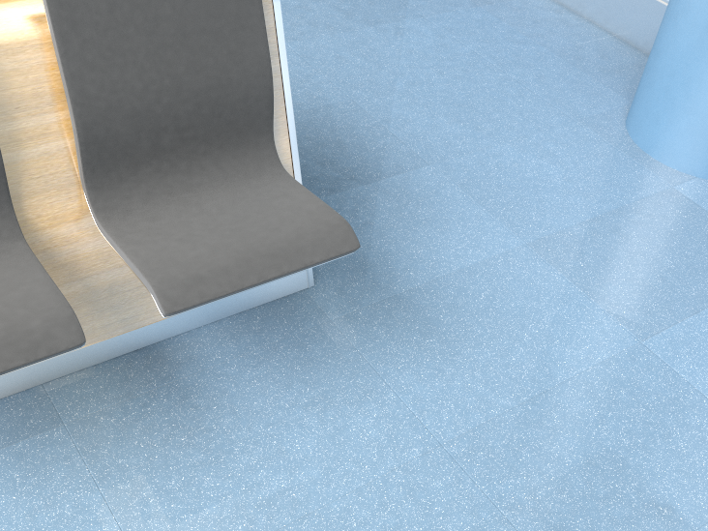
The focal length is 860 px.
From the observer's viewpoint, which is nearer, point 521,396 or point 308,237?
point 308,237

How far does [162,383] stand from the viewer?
6.93 feet

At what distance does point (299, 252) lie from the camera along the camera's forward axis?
193 centimetres

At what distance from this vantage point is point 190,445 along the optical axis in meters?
1.98

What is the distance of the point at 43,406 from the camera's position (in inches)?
79.5

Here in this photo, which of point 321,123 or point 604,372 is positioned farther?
point 321,123

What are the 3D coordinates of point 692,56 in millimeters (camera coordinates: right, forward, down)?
(1168, 2954, -722)

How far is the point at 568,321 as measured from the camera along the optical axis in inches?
96.5

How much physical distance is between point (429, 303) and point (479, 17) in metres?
2.04

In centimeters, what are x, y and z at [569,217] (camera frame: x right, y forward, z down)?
(72, 285, -16)

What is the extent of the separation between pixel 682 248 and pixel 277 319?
1382 millimetres

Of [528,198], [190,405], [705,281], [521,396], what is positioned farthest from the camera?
[528,198]

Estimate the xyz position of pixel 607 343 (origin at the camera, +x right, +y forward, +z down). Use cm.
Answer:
(72, 240, 22)

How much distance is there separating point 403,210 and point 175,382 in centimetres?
101

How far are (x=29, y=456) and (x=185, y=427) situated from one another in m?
0.34

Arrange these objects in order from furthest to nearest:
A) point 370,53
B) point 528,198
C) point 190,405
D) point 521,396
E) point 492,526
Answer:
point 370,53 → point 528,198 → point 521,396 → point 190,405 → point 492,526

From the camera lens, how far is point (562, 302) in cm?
252

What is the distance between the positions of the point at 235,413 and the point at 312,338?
33 cm

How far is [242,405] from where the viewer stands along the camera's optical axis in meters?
2.09

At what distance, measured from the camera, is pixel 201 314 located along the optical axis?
2.27 m

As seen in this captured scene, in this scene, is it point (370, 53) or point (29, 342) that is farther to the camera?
point (370, 53)

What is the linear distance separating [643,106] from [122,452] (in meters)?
2.29

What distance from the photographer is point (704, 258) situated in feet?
9.06
